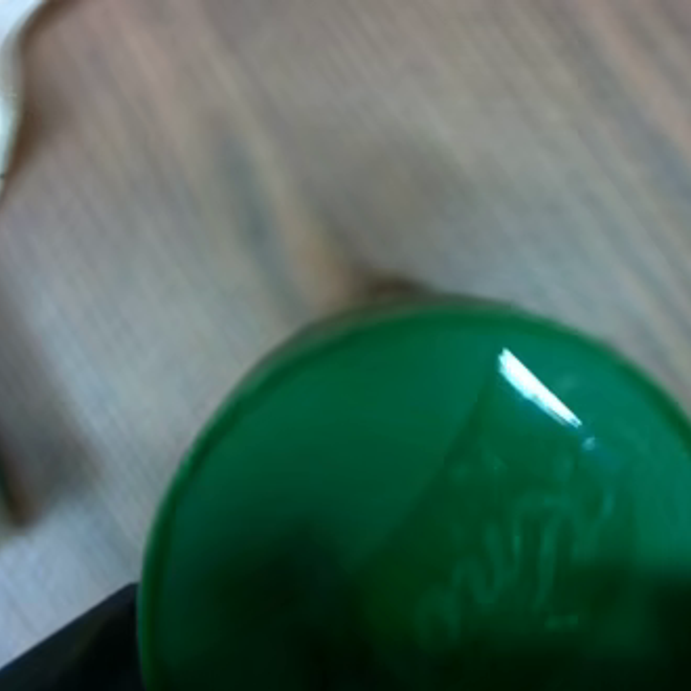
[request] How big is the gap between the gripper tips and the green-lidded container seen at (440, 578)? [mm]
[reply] 24
